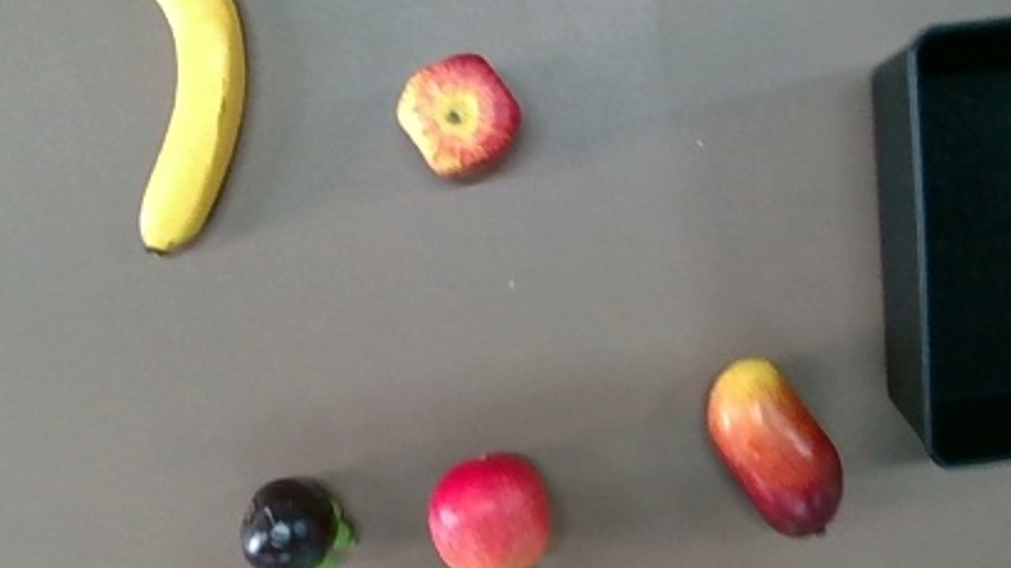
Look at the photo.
**Question:** I want to know how far the banana at pixel (198, 85) is from the apple at pixel (461, 119). Report lengths in inches.
**Answer:** 6.2

**Question:** If I'm looking through this camera, how far away is the box (inches)?
**Answer:** 22.6

**Question:** Planning a pinch grasp on the apple: how wide is it (inches)?
**Answer:** 2.3

